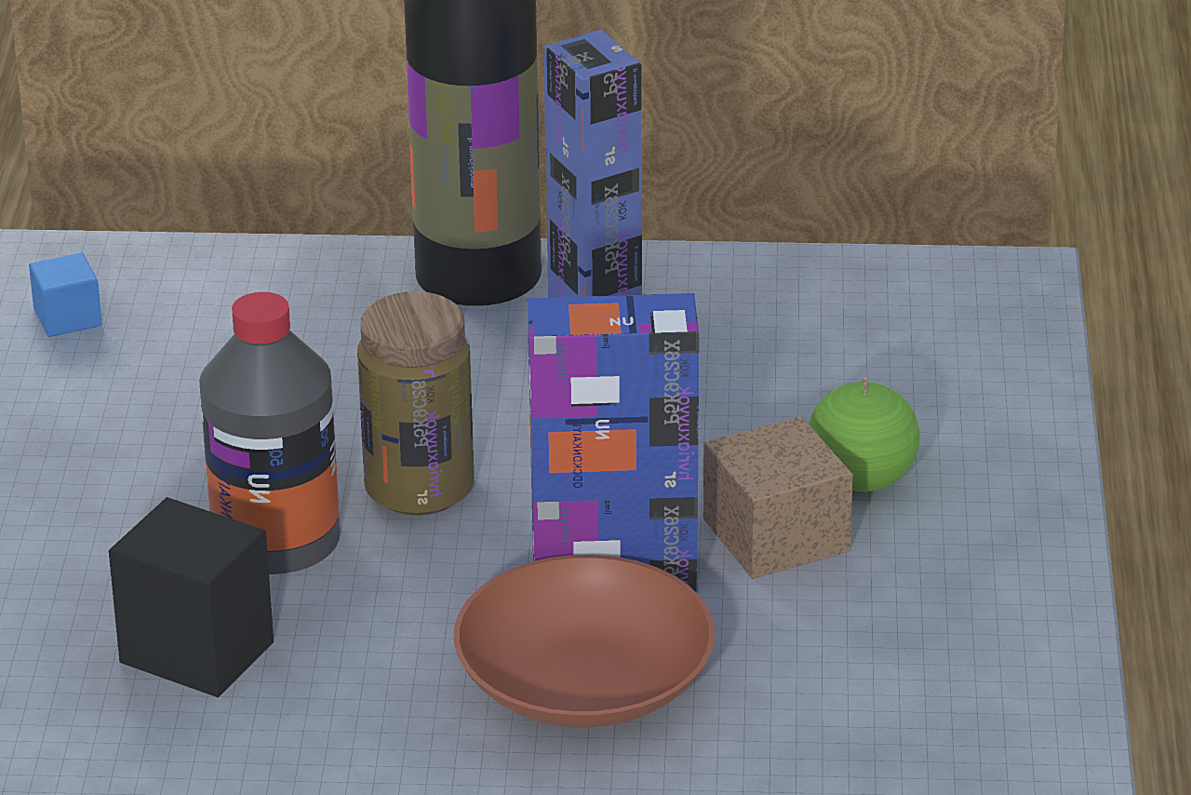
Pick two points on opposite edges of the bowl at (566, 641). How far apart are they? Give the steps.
Physical size ≈ 13.4 cm
Opposite edges: (453, 641), (714, 641)
Size in pixels = 714 − 453 = 261 px
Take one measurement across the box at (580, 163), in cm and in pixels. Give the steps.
Physical size ≈ 5.7 cm
Opposite edges: (546, 164), (641, 162)
Size in pixels = √((641 − 546)² + (164 − 162)²) = 95 px
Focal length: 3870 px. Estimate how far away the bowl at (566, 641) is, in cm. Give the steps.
Depth = focal length × physical size ÷ size in pixels = 3870 × 13.4 ÷ 261 = 198.7 cm
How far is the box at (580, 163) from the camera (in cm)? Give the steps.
Depth = focal length × physical size ÷ size in pixels = 3870 × 5.7 ÷ 95 = 232.2 cm
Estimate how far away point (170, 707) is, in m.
1.990
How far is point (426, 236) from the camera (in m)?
2.289
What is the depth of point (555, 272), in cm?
225.1
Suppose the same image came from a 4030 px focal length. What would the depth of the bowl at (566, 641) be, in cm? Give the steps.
Depth = focal length × physical size ÷ size in pixels = 4030 × 13.4 ÷ 261 = 206.9 cm
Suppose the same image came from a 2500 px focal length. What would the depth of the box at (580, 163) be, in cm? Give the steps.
Depth = focal length × physical size ÷ size in pixels = 2500 × 5.7 ÷ 95 = 150.0 cm
